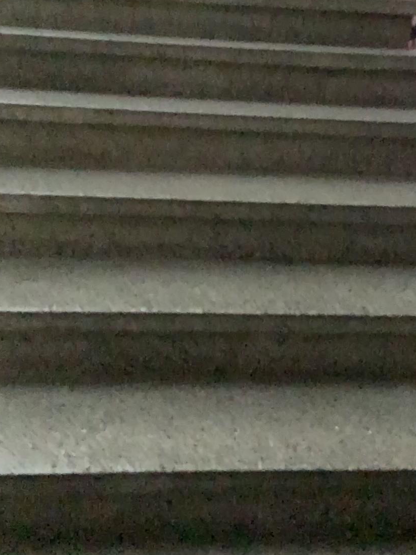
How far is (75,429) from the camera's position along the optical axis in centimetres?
147

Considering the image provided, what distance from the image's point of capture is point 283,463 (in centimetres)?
139

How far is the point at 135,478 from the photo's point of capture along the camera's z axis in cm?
139

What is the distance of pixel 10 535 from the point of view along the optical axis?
142 centimetres

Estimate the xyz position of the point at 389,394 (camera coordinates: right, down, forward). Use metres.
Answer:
(0.38, 0.24, 1.66)

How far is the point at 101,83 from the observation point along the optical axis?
2.29 m

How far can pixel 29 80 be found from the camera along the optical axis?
2275mm

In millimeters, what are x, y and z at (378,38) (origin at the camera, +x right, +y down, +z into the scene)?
(567, -796, 2571)

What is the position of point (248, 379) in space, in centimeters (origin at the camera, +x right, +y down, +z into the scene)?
(9, 21, 168)

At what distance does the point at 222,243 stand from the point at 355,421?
56 cm

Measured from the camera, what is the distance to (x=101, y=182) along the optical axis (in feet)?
6.20

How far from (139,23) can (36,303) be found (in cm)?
125

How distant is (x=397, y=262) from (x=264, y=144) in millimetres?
494

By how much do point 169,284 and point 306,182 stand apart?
1.87 feet

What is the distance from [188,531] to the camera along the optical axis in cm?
143

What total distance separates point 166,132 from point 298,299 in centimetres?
70

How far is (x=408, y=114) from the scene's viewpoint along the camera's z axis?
7.17 ft
